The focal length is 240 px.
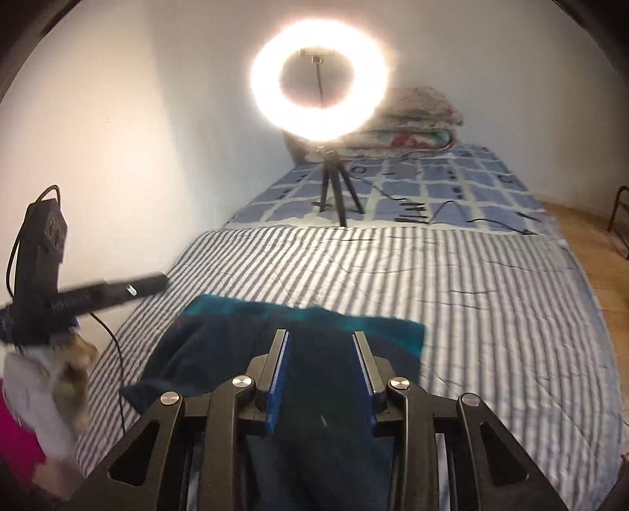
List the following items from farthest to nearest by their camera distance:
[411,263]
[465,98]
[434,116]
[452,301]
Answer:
[465,98] → [434,116] → [411,263] → [452,301]

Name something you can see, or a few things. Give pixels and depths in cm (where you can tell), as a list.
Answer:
- cloth (322, 393)
- striped sheet (433, 283): 34.1 cm
- ring lamp (319, 79)
- checked blanket (452, 185): 60.8 cm

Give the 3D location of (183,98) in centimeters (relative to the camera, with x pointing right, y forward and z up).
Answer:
(-36.3, 50.4, 49.6)

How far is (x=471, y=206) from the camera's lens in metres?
0.498

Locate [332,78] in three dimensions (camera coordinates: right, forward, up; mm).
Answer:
(51, 399, 410)

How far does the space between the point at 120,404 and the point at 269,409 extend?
1.333 feet

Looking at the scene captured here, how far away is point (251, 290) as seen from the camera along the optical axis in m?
0.428

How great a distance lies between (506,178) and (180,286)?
3.377 feet

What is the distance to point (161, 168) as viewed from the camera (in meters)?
0.518

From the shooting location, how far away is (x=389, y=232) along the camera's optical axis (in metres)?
0.465

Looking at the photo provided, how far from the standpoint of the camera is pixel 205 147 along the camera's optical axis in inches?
24.72

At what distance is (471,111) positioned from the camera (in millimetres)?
951

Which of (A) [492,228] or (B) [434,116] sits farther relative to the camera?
(B) [434,116]

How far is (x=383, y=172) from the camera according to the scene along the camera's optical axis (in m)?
0.770

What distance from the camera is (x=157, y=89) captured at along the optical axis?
1.377 ft

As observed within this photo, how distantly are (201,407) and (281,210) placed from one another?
0.650m

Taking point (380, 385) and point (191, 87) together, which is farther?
point (191, 87)

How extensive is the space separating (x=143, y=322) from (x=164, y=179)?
1.222ft
